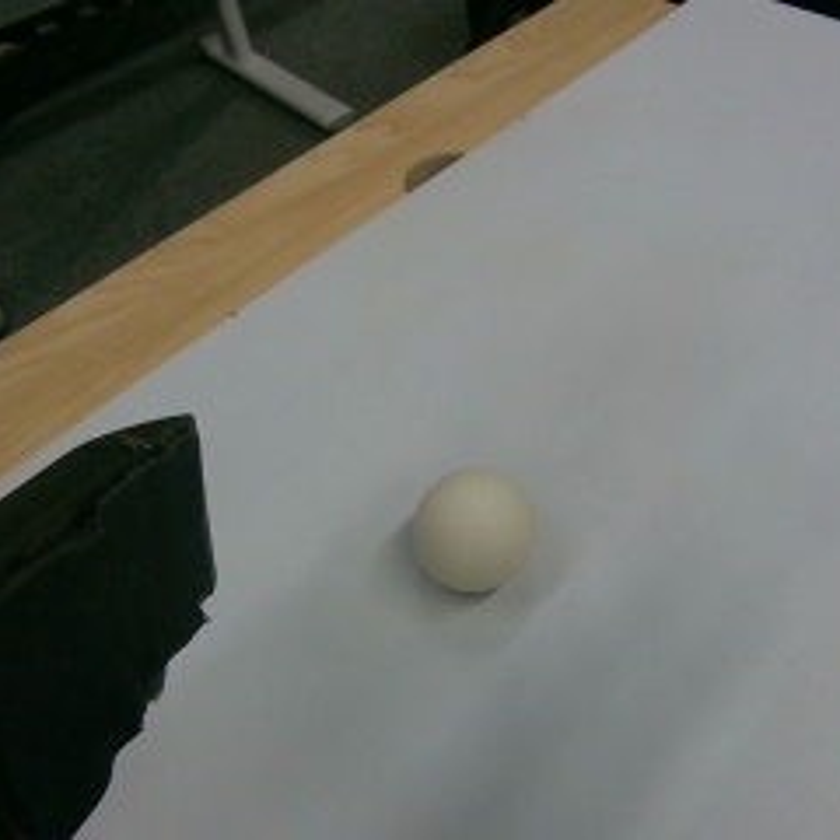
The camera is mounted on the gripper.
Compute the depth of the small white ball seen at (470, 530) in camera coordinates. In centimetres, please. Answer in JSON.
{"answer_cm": 24}

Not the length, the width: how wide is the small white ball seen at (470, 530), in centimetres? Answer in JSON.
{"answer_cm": 4}

